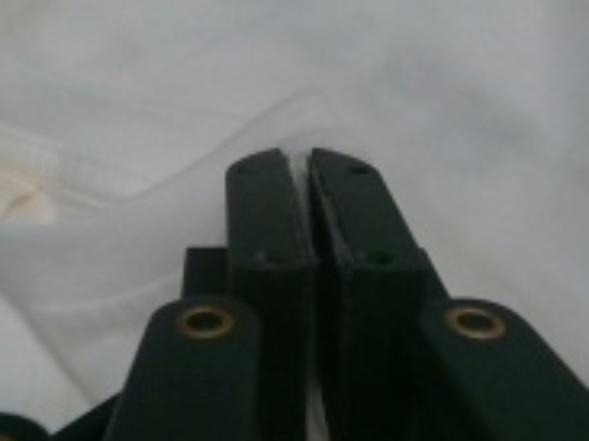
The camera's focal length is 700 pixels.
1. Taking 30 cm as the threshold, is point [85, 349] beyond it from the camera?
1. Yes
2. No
2. No
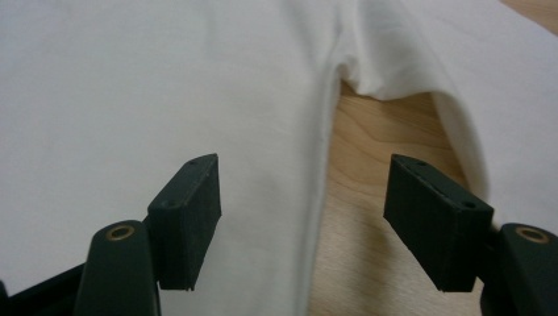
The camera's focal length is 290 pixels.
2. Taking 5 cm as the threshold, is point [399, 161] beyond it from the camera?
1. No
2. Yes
2. Yes
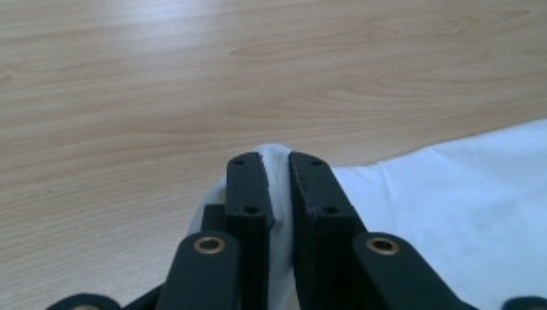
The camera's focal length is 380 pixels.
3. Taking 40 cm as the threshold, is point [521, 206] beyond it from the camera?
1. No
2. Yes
1. No
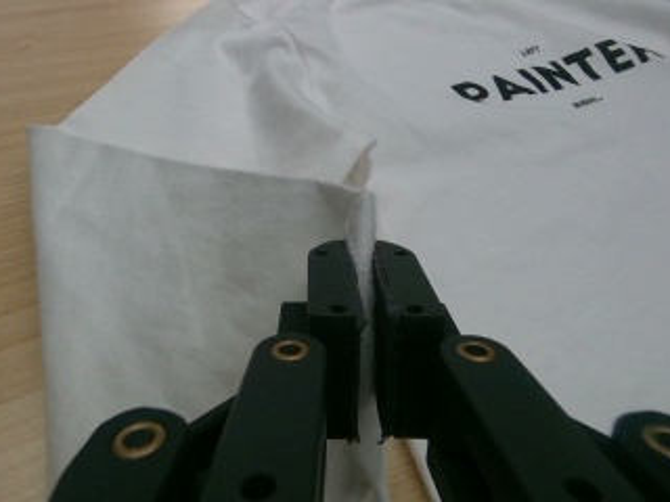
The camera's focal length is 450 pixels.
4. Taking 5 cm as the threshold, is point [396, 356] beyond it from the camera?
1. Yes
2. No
1. Yes
